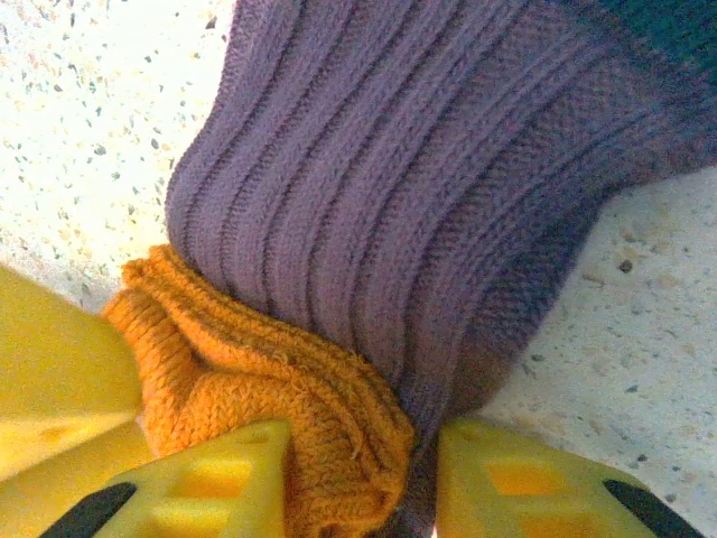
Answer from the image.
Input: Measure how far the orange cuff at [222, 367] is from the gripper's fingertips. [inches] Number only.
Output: 1.3
